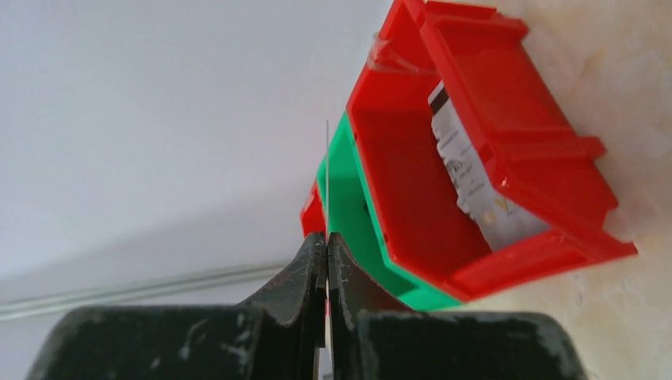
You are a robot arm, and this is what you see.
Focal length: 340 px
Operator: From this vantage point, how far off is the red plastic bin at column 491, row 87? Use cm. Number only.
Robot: 18.0
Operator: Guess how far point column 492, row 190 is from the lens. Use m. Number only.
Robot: 0.235
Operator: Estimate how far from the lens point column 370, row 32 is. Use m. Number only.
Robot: 0.392
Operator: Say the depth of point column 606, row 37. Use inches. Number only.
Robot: 6.8
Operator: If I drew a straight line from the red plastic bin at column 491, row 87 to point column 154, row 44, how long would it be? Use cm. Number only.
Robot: 32.4
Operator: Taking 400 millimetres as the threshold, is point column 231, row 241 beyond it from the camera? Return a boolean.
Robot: true
